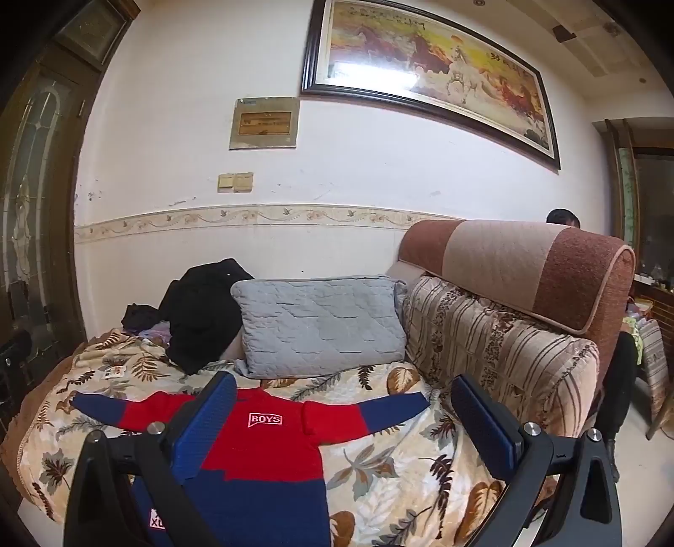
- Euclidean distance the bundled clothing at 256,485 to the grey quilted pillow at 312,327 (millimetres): 544
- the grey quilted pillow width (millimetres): 337
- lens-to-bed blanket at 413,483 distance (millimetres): 410
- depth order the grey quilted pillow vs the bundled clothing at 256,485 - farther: grey quilted pillow
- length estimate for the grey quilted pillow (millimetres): 557
